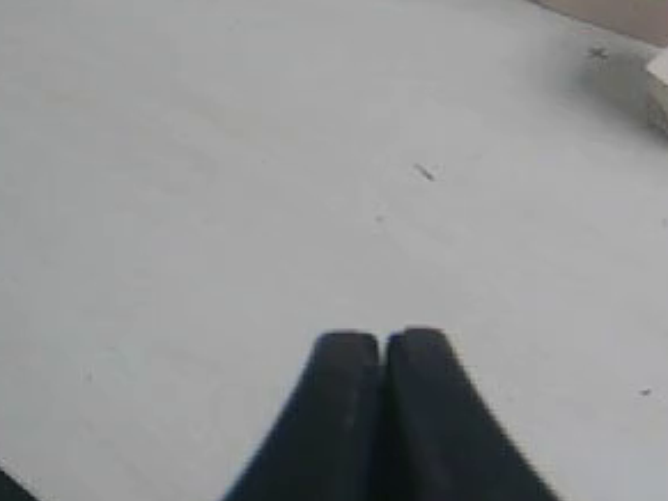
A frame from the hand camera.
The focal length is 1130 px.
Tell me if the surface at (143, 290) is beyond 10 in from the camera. yes
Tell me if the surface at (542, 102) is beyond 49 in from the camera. no
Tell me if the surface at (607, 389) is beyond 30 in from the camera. no
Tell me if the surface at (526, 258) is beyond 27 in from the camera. no
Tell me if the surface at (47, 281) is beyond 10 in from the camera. yes
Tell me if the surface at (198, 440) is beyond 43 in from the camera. no
